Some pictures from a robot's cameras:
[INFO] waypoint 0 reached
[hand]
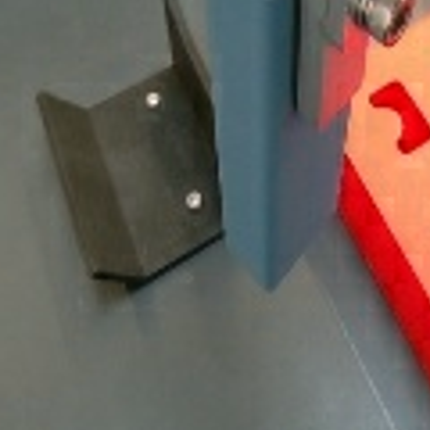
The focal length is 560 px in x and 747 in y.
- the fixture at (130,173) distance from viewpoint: 39.9 centimeters.
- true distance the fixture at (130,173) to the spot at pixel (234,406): 14.3 centimeters.
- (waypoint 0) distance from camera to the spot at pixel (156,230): 38.0 centimeters.
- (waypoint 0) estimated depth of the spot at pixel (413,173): 33.0 centimeters.
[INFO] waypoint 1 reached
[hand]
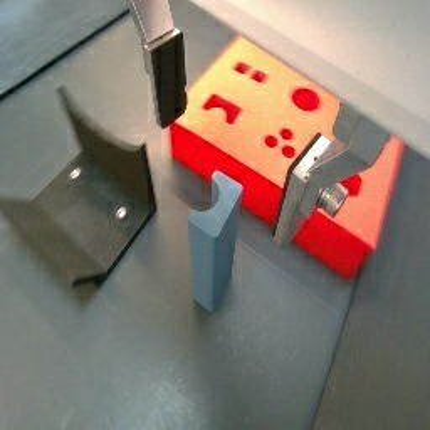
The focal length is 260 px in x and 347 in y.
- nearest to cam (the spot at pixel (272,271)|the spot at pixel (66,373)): The spot at pixel (66,373).
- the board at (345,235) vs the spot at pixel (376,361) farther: The board at (345,235).
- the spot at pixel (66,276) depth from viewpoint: 22.2 centimeters.
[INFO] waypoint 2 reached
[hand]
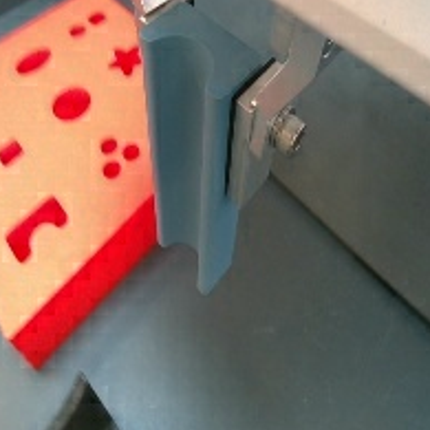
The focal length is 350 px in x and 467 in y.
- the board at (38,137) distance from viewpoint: 28.3 centimeters.
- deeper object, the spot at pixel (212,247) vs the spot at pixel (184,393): The spot at pixel (184,393).
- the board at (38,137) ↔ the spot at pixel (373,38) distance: 28.3 centimeters.
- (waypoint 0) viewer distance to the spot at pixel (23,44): 46.8 centimeters.
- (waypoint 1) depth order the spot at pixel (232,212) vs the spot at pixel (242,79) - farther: The spot at pixel (242,79).
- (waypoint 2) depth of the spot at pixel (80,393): 17.6 centimeters.
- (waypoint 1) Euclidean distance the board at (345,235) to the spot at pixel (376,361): 7.9 centimeters.
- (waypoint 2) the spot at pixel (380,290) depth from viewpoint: 29.2 centimeters.
